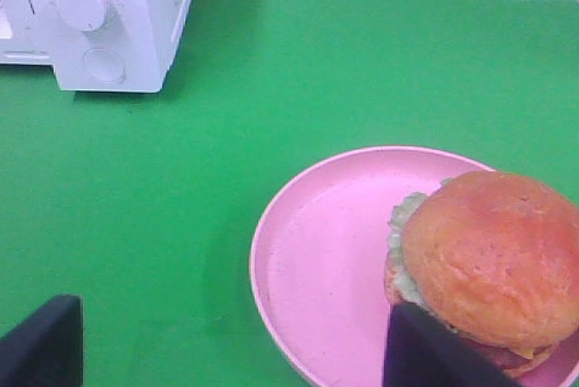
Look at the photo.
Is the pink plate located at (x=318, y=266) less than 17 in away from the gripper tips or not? Yes.
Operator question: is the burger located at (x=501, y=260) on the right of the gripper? Yes.
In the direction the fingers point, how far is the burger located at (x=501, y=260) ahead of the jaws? 16.7 cm.
